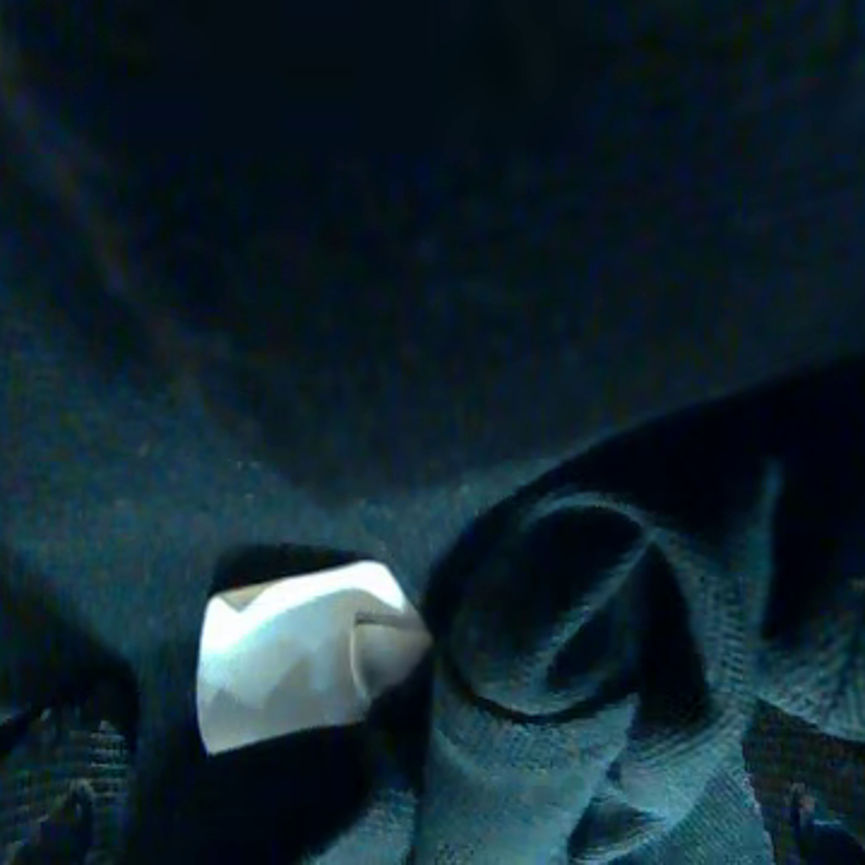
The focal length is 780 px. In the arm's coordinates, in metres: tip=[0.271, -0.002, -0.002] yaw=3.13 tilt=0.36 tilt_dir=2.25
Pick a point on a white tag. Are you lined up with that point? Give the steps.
White tag: pixel (306, 654)
Where the gripper would land: (433, 709)
Offset right in the picture ≈ -0.014 m
Offset up in the picture ≈ 0.009 m
Picture right, in the arm's axes = (cos(yaw), sin(yaw)) = (cos(3.13), sin(3.13)) = (-1.000, 0.012)
Picture up, in the arm's axes = (-sin(yaw), cos(yaw)) = (-0.012, -1.000)
Move = offset right · picture right + offset up · picture up = -0.014 · (-1.000, 0.012) + 0.009 · (-0.012, -1.000) = (0.014, -0.009) m
Goal = tip + move = (0.271, -0.002) + (0.014, -0.009) = (0.285, -0.011) m
Distance to move = √(0.014² + (-0.009)²) = 0.017 m
Lined up (within 0.02 m)? 0.017 < 0.02, so yes
